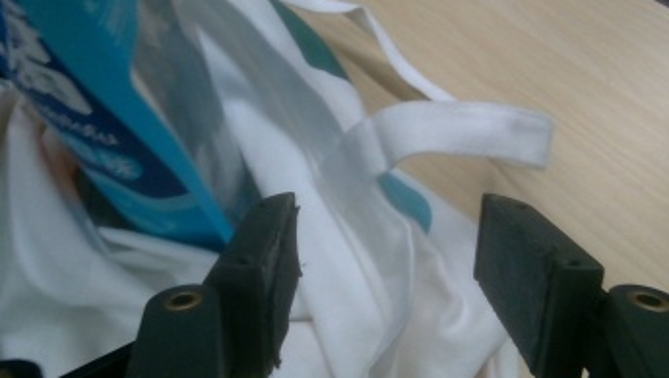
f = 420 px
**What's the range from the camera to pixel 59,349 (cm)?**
18.3

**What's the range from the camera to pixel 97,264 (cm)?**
17.7

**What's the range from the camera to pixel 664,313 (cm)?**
6.1

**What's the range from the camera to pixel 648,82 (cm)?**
29.4

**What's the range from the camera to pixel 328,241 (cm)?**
17.6

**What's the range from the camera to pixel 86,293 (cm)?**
17.9

